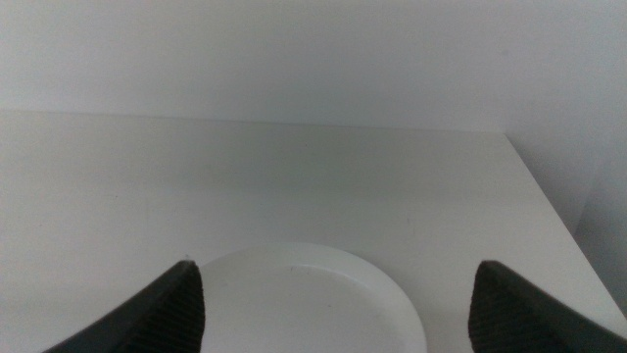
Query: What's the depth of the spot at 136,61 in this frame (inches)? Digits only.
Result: 24.4
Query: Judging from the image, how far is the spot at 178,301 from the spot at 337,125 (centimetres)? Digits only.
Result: 55.9
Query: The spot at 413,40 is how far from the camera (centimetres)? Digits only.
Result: 57.8
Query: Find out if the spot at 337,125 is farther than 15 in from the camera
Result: yes
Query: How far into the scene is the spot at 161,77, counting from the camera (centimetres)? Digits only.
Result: 62.9
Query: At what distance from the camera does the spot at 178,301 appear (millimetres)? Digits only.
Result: 100
